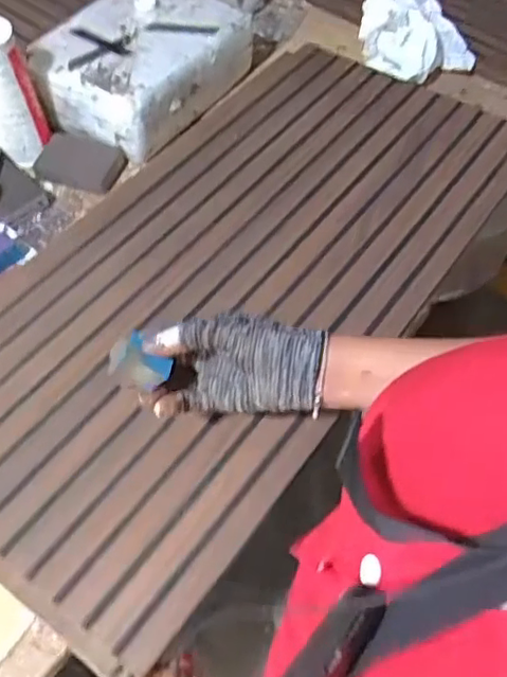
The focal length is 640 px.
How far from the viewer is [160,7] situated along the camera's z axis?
3.088 ft

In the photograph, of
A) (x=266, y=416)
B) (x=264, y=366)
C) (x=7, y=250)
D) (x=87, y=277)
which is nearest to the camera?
(x=264, y=366)

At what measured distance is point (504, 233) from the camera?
60.18 inches

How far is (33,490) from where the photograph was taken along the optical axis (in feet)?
1.841

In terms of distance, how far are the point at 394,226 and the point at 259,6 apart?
1.919ft

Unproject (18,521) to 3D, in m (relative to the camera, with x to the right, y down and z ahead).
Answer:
(-0.198, 0.155, 0.544)

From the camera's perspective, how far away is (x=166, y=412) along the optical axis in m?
0.507

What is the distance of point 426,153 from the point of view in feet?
2.627

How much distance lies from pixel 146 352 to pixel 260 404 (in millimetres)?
99

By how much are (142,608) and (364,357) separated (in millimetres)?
261

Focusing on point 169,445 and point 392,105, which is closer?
point 169,445

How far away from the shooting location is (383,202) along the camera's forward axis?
2.498 ft

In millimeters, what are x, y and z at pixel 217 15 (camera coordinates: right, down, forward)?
(-50, -459, 925)

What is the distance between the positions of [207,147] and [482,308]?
3.801 feet

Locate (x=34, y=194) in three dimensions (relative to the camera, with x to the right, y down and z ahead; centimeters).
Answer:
(-29.0, -19.1, 86.6)

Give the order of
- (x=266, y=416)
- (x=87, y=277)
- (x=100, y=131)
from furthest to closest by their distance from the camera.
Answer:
(x=100, y=131), (x=87, y=277), (x=266, y=416)

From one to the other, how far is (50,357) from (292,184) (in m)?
0.346

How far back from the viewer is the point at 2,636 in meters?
0.545

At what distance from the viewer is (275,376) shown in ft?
1.601

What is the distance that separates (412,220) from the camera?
2.389 ft

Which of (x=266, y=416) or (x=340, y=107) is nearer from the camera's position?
(x=266, y=416)

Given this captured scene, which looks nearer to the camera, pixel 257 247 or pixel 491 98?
pixel 257 247

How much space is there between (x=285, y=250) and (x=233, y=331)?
26.9cm
